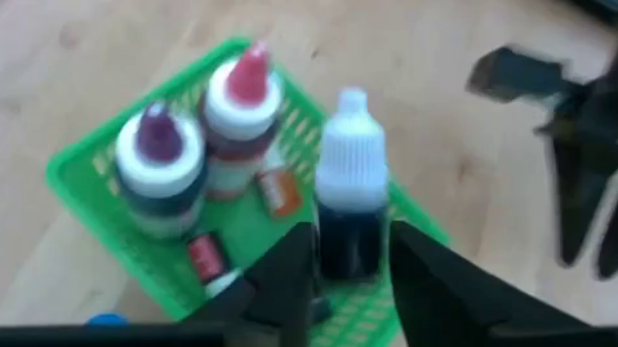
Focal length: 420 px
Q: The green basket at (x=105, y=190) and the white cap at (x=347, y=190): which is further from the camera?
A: green basket
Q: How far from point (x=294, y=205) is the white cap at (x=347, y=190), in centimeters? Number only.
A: 14.3
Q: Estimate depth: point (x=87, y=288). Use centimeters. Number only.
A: 20.3
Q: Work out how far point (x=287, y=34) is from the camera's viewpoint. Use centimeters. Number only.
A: 28.3
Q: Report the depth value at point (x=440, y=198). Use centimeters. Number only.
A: 27.6
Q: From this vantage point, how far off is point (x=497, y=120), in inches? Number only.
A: 12.3
